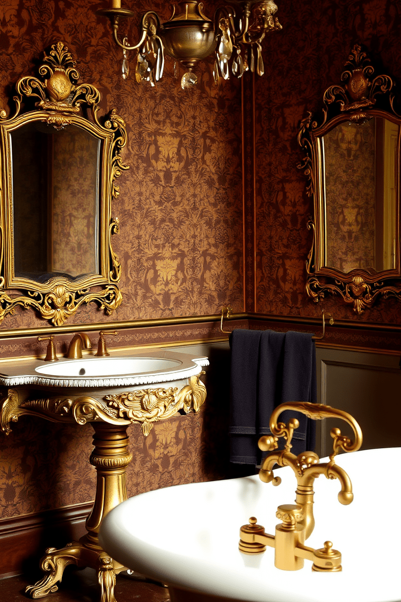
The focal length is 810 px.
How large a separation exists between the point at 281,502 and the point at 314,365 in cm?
145

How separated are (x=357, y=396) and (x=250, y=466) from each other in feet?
2.26

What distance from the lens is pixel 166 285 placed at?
3.71 meters

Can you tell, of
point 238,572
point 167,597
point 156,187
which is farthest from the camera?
point 156,187

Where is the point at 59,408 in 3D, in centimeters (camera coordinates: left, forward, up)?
(50, 286, -38)

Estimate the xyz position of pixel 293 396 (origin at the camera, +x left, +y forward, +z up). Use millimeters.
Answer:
(-407, 3557, -418)

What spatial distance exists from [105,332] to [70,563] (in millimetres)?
933

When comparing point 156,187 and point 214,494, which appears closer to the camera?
point 214,494

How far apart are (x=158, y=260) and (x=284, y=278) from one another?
64 centimetres

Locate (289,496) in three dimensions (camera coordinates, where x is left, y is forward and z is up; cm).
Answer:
(-24, 218, -52)

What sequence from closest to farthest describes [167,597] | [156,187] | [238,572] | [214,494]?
[238,572] < [214,494] < [167,597] < [156,187]

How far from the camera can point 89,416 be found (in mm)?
2862

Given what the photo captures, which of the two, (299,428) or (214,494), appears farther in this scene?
(299,428)

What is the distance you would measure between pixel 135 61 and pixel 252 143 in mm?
736

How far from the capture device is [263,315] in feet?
13.0

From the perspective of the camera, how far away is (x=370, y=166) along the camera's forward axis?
135 inches

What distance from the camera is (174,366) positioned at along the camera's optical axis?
10.4ft

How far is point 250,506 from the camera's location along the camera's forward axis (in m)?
2.14

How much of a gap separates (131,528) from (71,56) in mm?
2170

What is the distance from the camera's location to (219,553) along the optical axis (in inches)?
83.0

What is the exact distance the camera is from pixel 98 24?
11.1 ft

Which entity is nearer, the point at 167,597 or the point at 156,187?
the point at 167,597

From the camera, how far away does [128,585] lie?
3193 mm
